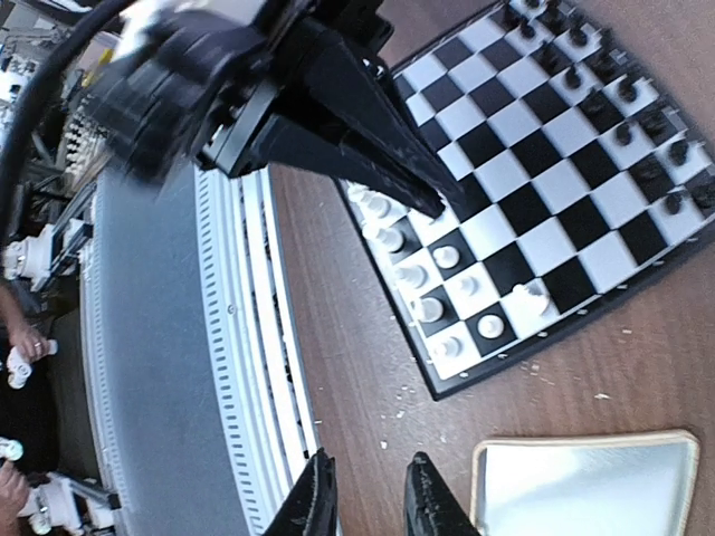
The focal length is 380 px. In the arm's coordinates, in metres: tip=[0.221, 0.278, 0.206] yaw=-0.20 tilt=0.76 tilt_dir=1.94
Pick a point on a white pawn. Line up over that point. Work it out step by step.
White pawn: at (428, 307)
Going straight down, the gripper lands at: (491, 383)
Gap right in the picture ≈ -0.041 m
Gap up in the picture ≈ 0.059 m
Picture right, in the arm's axes = (cos(yaw), sin(yaw)) = (cos(-0.20), sin(-0.20)) = (0.980, -0.199)
Picture up, in the arm's axes = (-sin(yaw), cos(yaw)) = (0.199, 0.980)
Move = gap right × picture right + gap up × picture up = -0.041 × (0.980, -0.199) + 0.059 × (0.199, 0.980) = (-0.028, 0.066) m
Goal = tip + move = (0.221, 0.278) + (-0.028, 0.066) = (0.193, 0.344) m
Distance to move = √((-0.028)² + 0.066²) = 0.072 m
Already lined up (within 0.02 m)? 0.072 ≥ 0.02, so no
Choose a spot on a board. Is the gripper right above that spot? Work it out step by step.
Board: at (566, 218)
Going straight down, the gripper lands at: (491, 383)
Gap right in the picture ≈ 0.067 m
Gap up in the picture ≈ 0.113 m
Picture right, in the arm's axes = (cos(yaw), sin(yaw)) = (cos(-0.20), sin(-0.20)) = (0.980, -0.199)
Picture up, in the arm's axes = (-sin(yaw), cos(yaw)) = (0.199, 0.980)
Move = gap right × picture right + gap up × picture up = 0.067 × (0.980, -0.199) + 0.113 × (0.199, 0.980) = (0.088, 0.097) m
Goal = tip + move = (0.221, 0.278) + (0.088, 0.097) = (0.309, 0.375) m
Distance to move = √(0.088² + 0.097²) = 0.131 m
Lined up (within 0.02 m)? 0.131 ≥ 0.02, so no
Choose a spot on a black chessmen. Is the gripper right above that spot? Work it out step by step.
Black chessmen: at (678, 147)
Going straight down, the gripper lands at: (491, 383)
Gap right in the picture ≈ 0.163 m
Gap up in the picture ≈ 0.151 m
Picture right, in the arm's axes = (cos(yaw), sin(yaw)) = (cos(-0.20), sin(-0.20)) = (0.980, -0.199)
Picture up, in the arm's axes = (-sin(yaw), cos(yaw)) = (0.199, 0.980)
Move = gap right × picture right + gap up × picture up = 0.163 × (0.980, -0.199) + 0.151 × (0.199, 0.980) = (0.190, 0.116) m
Goal = tip + move = (0.221, 0.278) + (0.190, 0.116) = (0.411, 0.394) m
Distance to move = √(0.190² + 0.116²) = 0.223 m
Lined up (within 0.02 m)? 0.223 ≥ 0.02, so no
